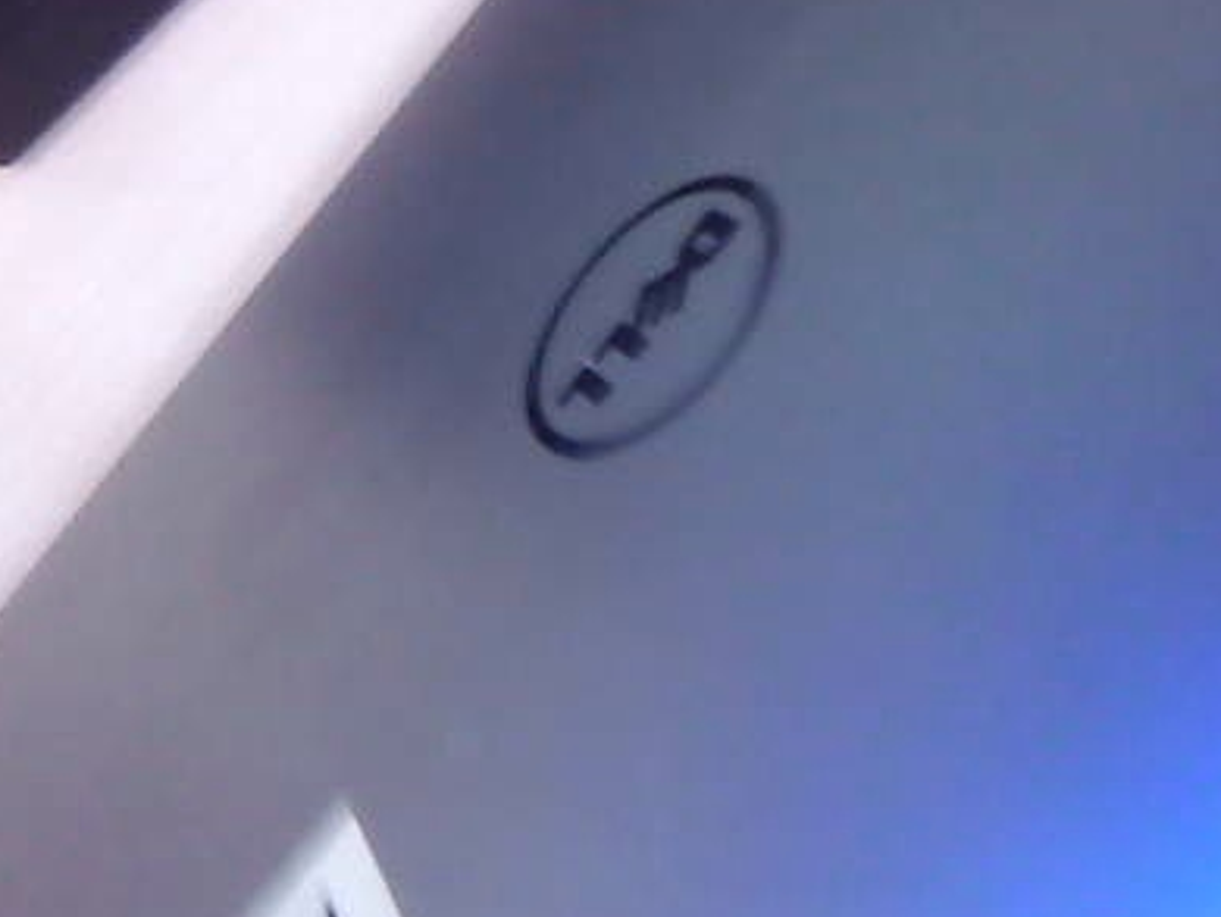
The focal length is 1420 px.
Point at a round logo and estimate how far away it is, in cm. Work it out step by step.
Location: (649, 320)
Edge pixels: (552, 446), (756, 185)
Size in the image = √((756 - 552)² + (446 - 185)²) = 331 px
Physical size ≈ 3.8 cm
Depth = focal length · physical size / size in the image = 1420 · 3.8 / 331 = 16.3 cm
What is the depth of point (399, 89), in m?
0.262
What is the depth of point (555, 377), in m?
0.171
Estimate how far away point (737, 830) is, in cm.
11.3
